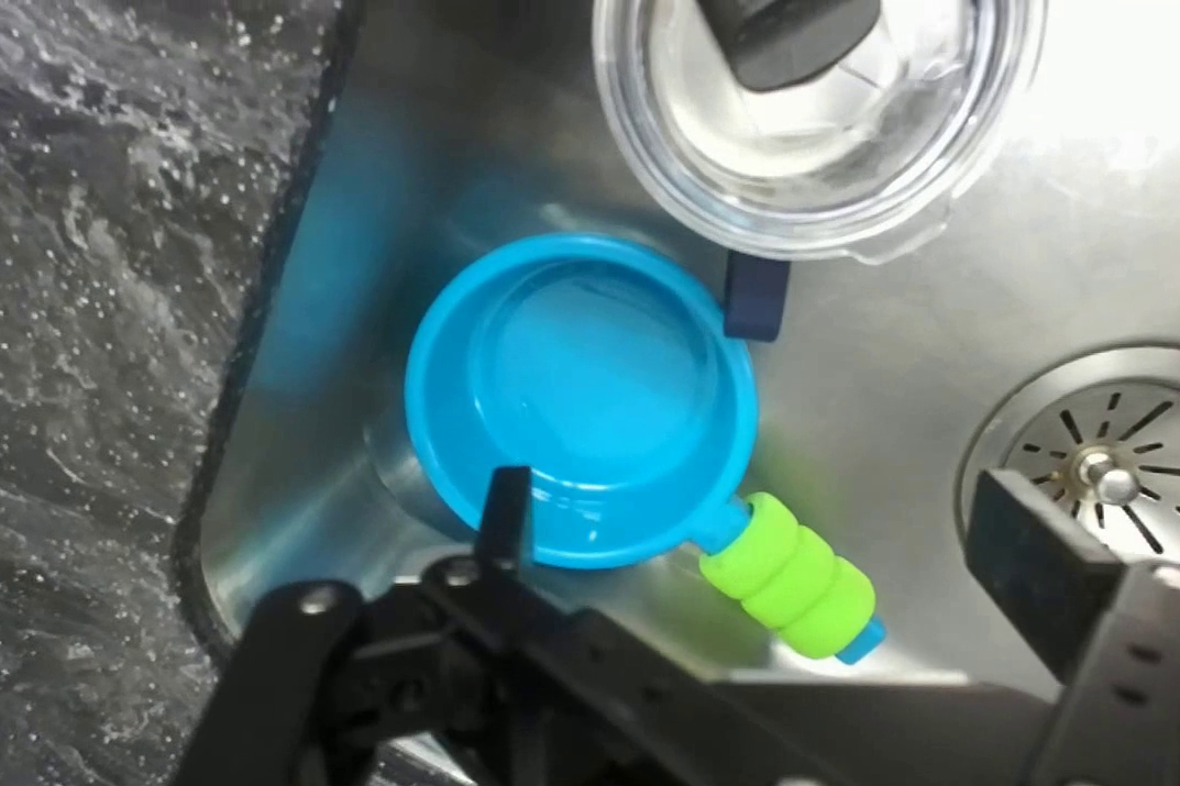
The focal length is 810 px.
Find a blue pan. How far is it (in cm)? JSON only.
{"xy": [579, 396], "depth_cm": 31.3}
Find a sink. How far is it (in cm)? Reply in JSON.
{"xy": [870, 363], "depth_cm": 29.9}
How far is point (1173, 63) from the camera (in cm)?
25.1
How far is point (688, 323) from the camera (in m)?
0.291
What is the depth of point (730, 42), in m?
0.168
